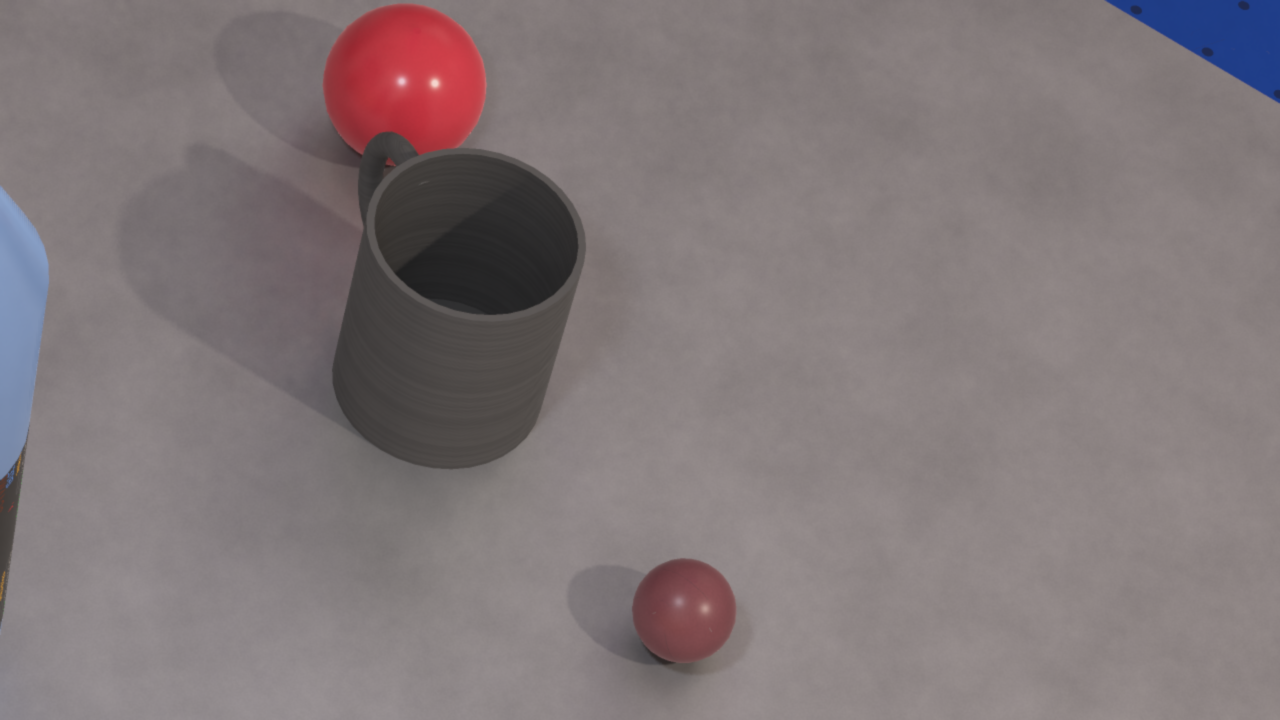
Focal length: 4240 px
the ball near (684, 610) depth from viewpoint ... 1.60 metres
depth at the spot at pixel (954, 243) ... 1.78 metres
camera depth of the mug near (462, 261) ... 1.69 metres
distance from camera to the spot at pixel (339, 130) ... 1.72 metres
point-to-point distance the spot at pixel (339, 130)–the mug near (462, 261) ... 0.08 metres
